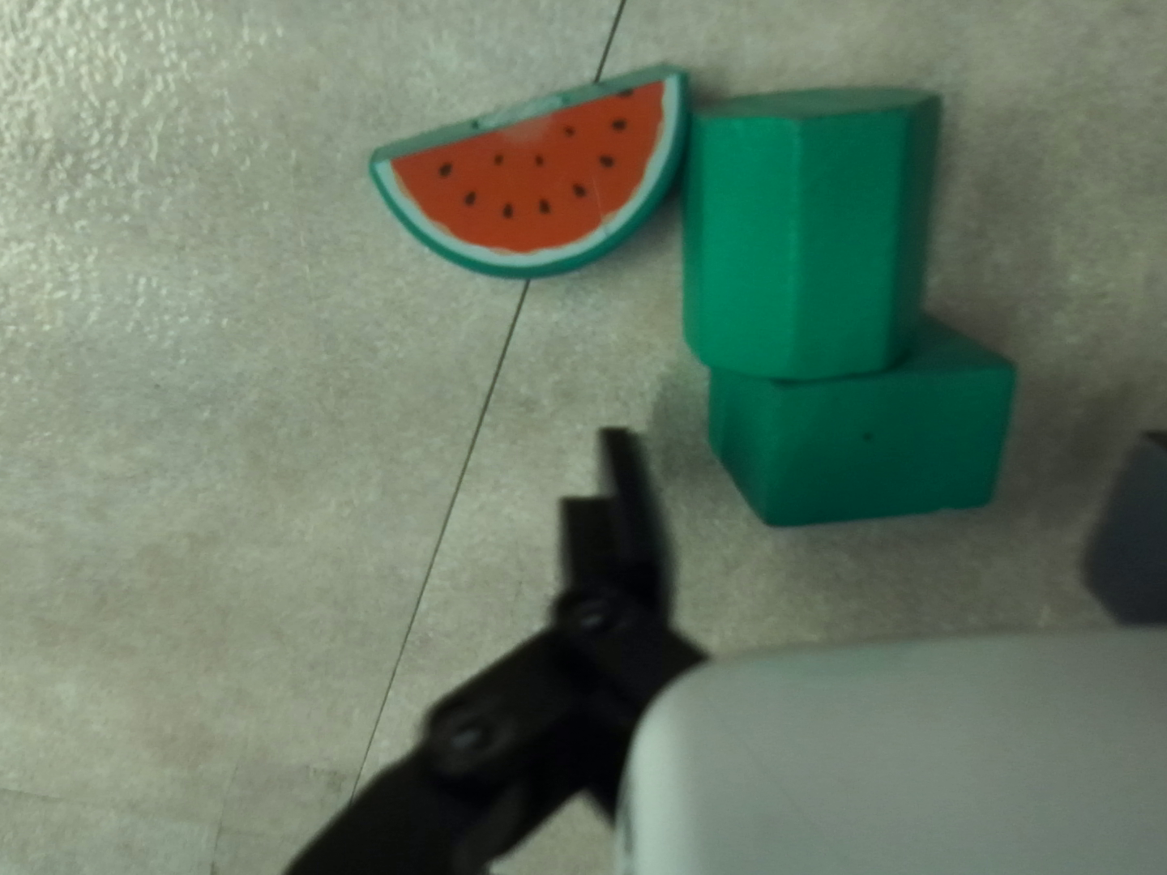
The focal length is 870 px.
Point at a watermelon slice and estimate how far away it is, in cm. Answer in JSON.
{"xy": [532, 181], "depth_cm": 13.8}
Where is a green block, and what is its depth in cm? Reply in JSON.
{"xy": [874, 441], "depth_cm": 14.3}
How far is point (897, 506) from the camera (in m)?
0.148
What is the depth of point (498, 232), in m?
0.141
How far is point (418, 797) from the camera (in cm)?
9.3
